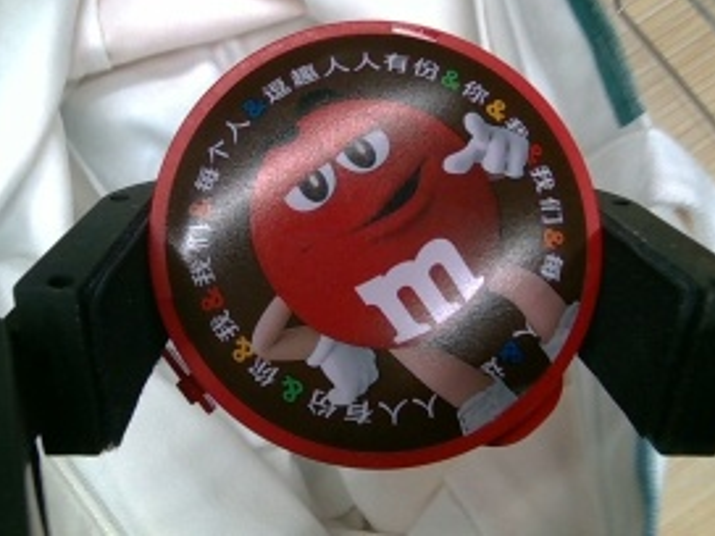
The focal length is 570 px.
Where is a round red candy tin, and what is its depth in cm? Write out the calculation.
Position in the image: (377, 224)
Opposite edges: (153, 244), (598, 244)
Span in pixels = 598 − 153 = 445 px
Actual span ≈ 6.4 cm
Distance from the camera = focal length × actual span / span in pixels = 570 × 6.4 / 445 = 8.2 cm
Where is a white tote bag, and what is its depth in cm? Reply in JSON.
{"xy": [88, 9], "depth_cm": 23.6}
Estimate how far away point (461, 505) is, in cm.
18.4
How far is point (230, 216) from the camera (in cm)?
8.2
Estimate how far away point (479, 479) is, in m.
0.181
